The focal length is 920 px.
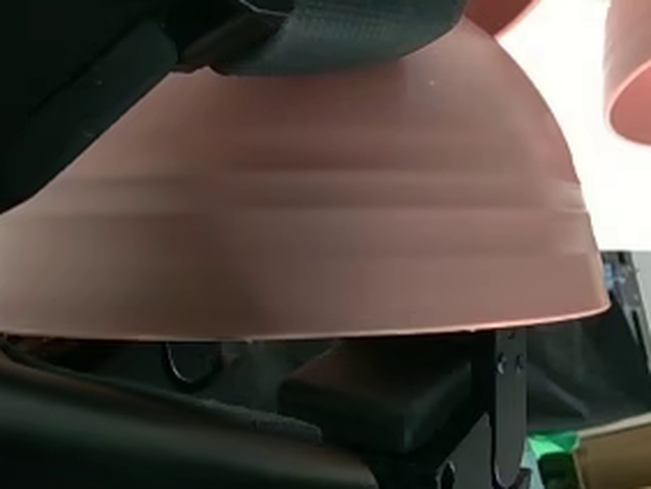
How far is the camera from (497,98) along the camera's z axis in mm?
129

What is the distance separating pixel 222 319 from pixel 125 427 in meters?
0.04

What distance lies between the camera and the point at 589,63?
372mm

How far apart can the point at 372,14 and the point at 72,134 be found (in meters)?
0.04

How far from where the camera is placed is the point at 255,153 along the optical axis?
11.4 centimetres

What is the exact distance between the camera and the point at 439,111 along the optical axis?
0.12 metres

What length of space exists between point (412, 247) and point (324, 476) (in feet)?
0.13

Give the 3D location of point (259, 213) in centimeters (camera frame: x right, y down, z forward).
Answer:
(-0.8, -0.4, 11.2)

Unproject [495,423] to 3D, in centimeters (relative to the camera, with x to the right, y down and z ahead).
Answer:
(2.5, 2.6, 13.0)

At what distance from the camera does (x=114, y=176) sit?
0.12 metres

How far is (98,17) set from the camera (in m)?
0.08

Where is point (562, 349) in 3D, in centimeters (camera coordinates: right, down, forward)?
(25.5, 11.3, 96.3)

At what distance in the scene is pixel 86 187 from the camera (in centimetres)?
11.7

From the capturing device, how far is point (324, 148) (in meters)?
0.11

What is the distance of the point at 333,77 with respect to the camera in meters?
0.12

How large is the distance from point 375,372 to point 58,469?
0.213 ft

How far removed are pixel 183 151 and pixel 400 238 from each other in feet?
0.10
